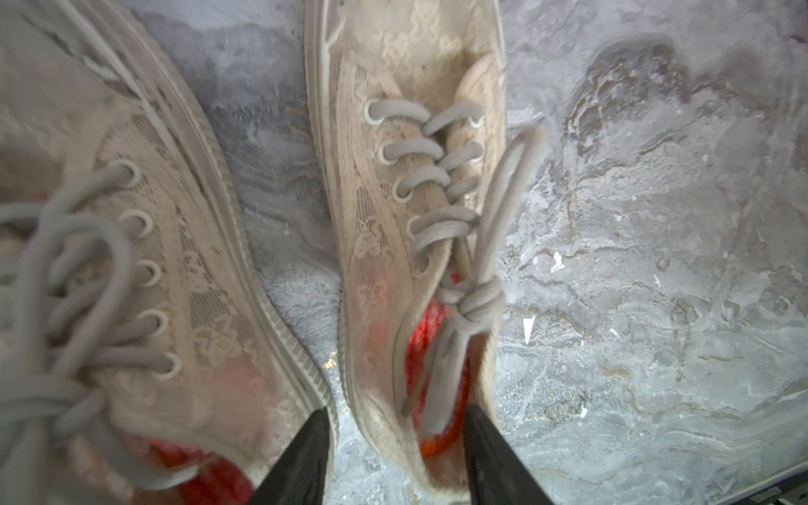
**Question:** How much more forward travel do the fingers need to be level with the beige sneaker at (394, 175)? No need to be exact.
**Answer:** 5 centimetres.

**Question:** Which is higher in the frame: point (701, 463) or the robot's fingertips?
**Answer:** The robot's fingertips.

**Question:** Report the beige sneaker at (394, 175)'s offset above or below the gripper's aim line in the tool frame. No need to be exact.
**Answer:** Up: 7 centimetres.

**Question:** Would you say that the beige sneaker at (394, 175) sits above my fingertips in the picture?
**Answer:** Yes.

